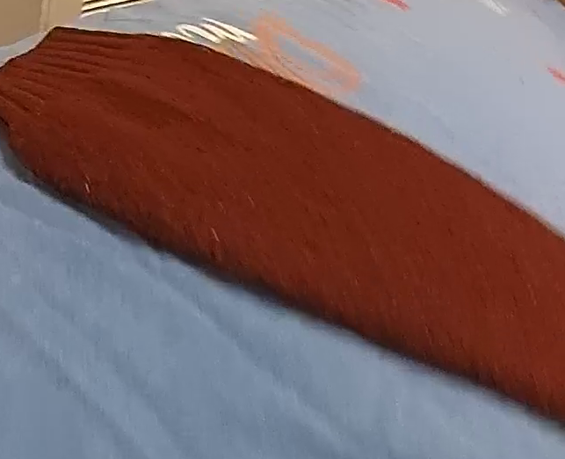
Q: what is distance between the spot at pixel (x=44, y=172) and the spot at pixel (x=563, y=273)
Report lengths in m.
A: 0.27 m.
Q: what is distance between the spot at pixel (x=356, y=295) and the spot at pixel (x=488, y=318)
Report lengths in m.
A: 0.07 m.
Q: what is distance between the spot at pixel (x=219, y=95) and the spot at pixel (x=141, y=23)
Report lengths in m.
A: 0.11 m.
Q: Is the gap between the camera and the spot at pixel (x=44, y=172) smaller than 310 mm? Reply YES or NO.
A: YES.
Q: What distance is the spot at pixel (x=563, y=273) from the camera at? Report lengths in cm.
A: 28 cm.
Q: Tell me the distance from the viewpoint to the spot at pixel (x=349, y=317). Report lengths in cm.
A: 21 cm.
